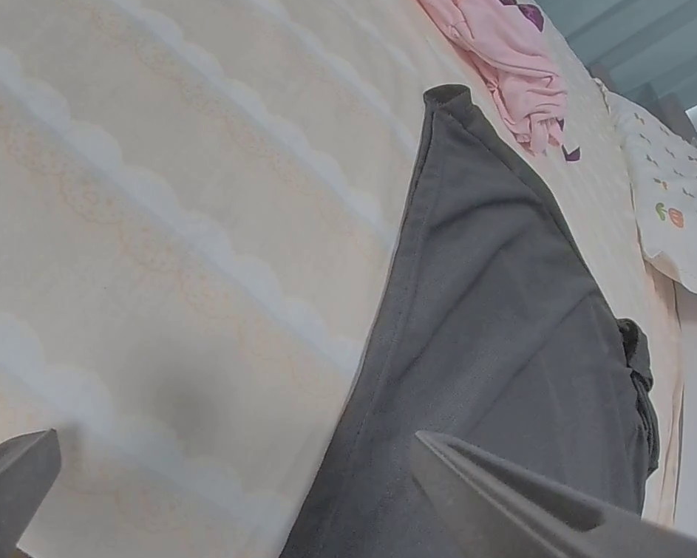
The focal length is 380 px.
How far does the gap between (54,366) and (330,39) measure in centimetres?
25.0

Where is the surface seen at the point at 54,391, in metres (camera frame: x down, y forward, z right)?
(0.038, 0.096, -0.091)

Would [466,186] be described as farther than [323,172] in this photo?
Yes

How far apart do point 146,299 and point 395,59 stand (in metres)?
0.260

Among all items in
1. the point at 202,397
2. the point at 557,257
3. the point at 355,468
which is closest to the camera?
the point at 202,397

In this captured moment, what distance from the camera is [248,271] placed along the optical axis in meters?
0.155

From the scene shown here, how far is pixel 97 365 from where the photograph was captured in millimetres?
107

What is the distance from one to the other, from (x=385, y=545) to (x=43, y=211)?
0.682ft

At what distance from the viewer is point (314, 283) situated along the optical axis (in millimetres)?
177

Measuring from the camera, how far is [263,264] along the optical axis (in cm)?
16.1

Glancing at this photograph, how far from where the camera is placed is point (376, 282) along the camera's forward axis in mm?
204

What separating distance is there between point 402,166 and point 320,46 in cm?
9.3

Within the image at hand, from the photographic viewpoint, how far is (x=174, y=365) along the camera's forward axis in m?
0.125

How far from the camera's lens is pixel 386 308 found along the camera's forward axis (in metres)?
0.200

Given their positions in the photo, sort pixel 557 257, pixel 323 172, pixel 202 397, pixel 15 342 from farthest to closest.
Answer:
1. pixel 557 257
2. pixel 323 172
3. pixel 202 397
4. pixel 15 342

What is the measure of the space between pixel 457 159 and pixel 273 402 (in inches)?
8.46

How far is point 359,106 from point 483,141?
0.423 ft

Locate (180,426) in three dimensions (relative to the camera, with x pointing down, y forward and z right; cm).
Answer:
(5.4, 12.2, -5.7)

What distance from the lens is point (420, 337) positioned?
0.209m

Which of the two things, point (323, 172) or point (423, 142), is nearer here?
point (323, 172)

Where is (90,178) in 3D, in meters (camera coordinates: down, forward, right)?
(-0.038, 0.117, -0.093)

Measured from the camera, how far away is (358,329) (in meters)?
0.189

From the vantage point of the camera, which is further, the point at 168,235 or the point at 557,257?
the point at 557,257
